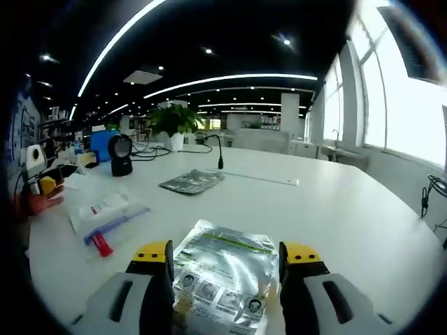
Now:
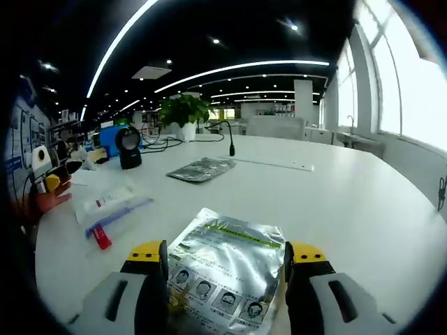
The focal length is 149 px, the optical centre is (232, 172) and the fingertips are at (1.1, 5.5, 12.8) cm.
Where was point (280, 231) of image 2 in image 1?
[270, 239]
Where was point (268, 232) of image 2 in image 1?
[260, 241]
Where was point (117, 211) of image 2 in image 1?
[115, 219]
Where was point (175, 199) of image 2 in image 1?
[171, 210]
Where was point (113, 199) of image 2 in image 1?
[109, 207]
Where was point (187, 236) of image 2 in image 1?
[188, 244]
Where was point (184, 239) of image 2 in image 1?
[185, 247]
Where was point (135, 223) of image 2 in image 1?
[134, 232]
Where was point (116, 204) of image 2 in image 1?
[112, 212]
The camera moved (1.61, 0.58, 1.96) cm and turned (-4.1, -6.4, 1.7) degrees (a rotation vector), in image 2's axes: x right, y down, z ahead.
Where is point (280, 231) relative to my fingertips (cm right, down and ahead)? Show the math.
Match in image 1: (270, 239)
Lens distortion: small
With the camera's turn undone = (270, 239) rotated by (4.1, 6.4, -1.7) degrees = (289, 227)
Parallax in x = 289 − 280 = 9 px, too small to triangulate
Depth by eye ≈ 14.0 cm
Right of the camera ≈ 5.0 cm
Down from the camera ≈ 6.1 cm
Offset = (right, down, depth) − fingertips = (5.0, 6.1, 14.0) − (1.1, 5.5, 12.8) = (3.9, 0.6, 1.2) cm
Is that point where the fingertips would close? maybe
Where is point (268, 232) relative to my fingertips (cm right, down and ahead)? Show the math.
Match in image 1: (260, 241)
Lens distortion: too large to triangulate
Depth by eye ≈ 13.8 cm
Right of the camera ≈ 3.7 cm
Down from the camera ≈ 6.1 cm
Offset = (right, down, depth) − fingertips = (3.7, 6.1, 13.8) − (1.1, 5.5, 12.8) = (2.6, 0.6, 1.0) cm
Is that point where the fingertips would close? maybe
